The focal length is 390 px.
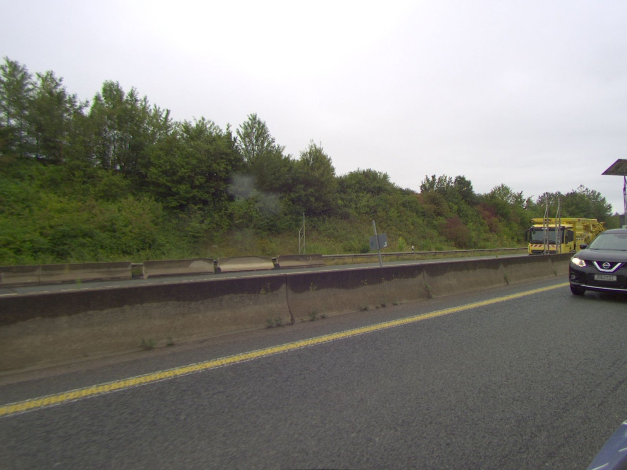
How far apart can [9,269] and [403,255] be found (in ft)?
96.3

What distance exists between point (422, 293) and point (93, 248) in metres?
22.0

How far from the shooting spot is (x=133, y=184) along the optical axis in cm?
3253

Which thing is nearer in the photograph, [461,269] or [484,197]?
[461,269]

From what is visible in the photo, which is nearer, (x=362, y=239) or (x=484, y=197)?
(x=362, y=239)

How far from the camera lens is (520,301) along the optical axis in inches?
334

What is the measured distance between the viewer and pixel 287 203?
3840cm

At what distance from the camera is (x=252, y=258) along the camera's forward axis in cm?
2618

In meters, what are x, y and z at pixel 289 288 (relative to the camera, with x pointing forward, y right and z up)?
(6.72, -0.42, -0.88)

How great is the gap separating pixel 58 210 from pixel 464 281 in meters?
25.5

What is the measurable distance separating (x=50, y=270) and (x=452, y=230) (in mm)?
44770

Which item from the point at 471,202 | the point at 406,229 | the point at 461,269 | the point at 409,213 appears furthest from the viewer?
the point at 471,202

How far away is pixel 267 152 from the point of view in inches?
1419

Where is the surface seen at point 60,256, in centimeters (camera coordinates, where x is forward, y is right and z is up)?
(2327, -1488, -121)

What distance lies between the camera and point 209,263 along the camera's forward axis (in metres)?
23.7

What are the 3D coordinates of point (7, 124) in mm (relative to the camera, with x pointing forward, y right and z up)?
(29443, -22749, 7898)

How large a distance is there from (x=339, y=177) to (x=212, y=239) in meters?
22.9

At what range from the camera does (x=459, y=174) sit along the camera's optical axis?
64714 millimetres

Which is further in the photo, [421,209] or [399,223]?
[421,209]

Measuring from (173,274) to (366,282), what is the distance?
55.7 feet

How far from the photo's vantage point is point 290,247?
33678mm

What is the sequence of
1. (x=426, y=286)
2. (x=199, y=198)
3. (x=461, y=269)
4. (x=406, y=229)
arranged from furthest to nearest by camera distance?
(x=406, y=229) > (x=199, y=198) > (x=461, y=269) > (x=426, y=286)

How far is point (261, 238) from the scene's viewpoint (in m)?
34.7
